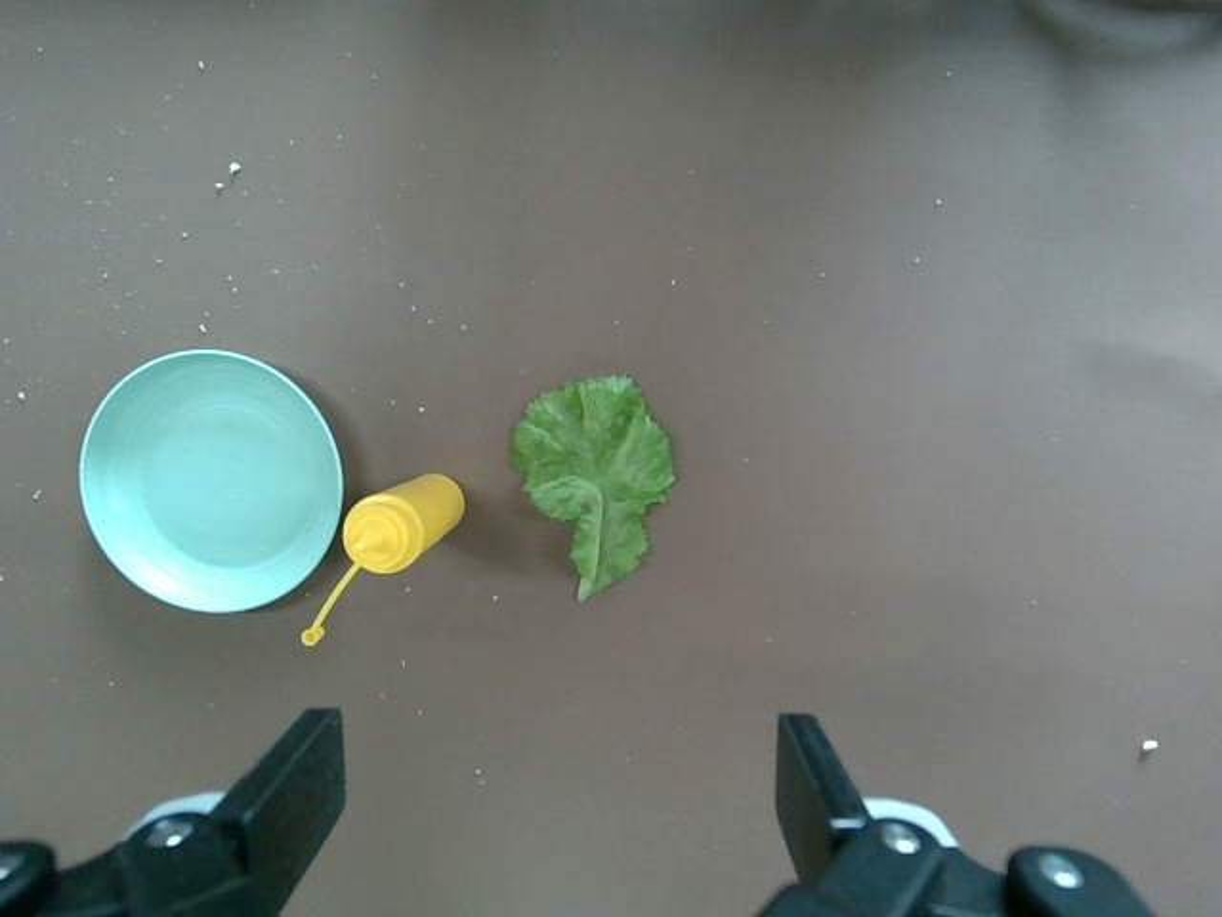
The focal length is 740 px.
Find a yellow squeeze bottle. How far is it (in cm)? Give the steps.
Pixel: (396, 524)
Edge pixels: (343, 519), (387, 572)
Apparent span = sqrt((387 - 343)^2 + (572 - 519)^2) = 69 px
Actual span ≈ 4.0 cm
Distance from the camera = focal length * actual span / apparent span = 740 * 4.0 / 69 = 42.9 cm
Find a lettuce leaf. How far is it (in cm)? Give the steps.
Pixel: (592, 453)
Edge pixels: (559, 389), (641, 555)
Apparent span = sqrt((641 - 559)^2 + (555 - 389)^2) = 185 px
Actual span ≈ 14.3 cm
Distance from the camera = focal length * actual span / apparent span = 740 * 14.3 / 185 = 57.2 cm
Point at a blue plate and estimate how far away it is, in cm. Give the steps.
Pixel: (210, 457)
Edge pixels: (210, 350), (210, 612)
Apparent span = 612 - 350 = 262 px
Actual span ≈ 19.9 cm
Distance from the camera = focal length * actual span / apparent span = 740 * 19.9 / 262 = 56.2 cm
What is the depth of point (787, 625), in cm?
58.7
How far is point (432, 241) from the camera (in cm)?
55.9
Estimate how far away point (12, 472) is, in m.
0.57
